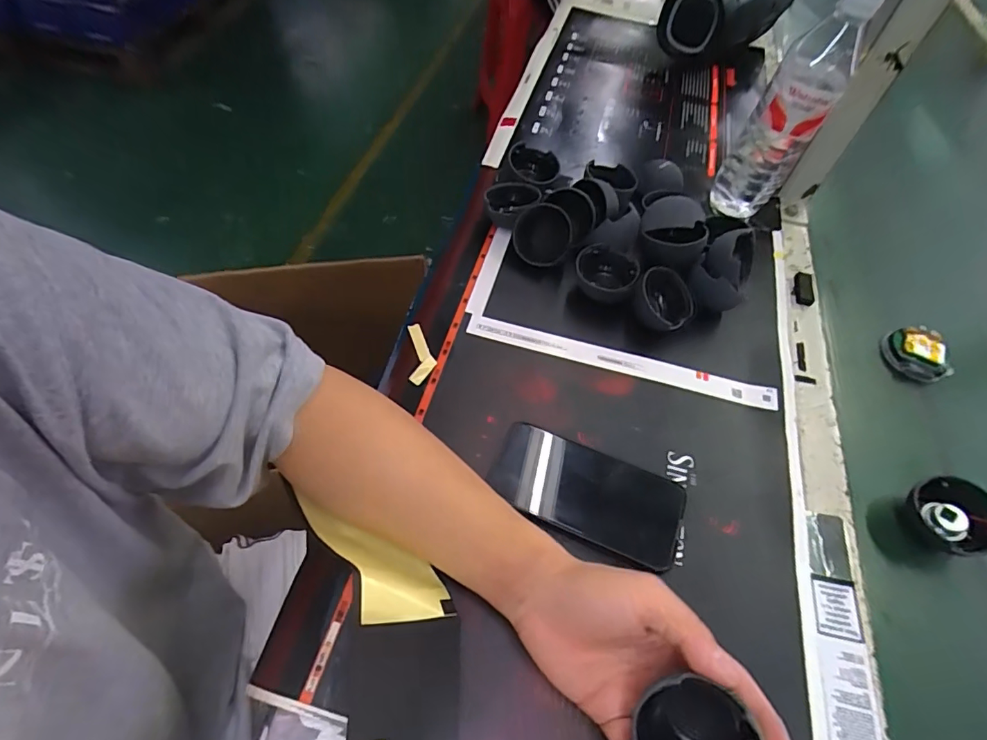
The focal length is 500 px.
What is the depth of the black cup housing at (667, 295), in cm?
48.1
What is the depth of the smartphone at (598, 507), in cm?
38.6
